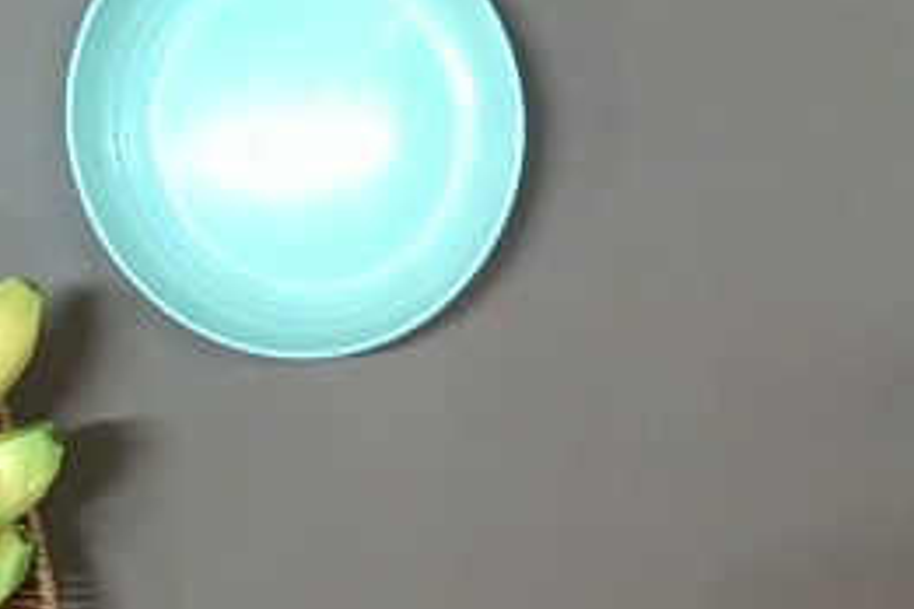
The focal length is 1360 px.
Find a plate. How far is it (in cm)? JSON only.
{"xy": [292, 96], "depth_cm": 59.8}
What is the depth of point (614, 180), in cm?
60.6
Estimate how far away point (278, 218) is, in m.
0.606
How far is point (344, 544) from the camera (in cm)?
64.3
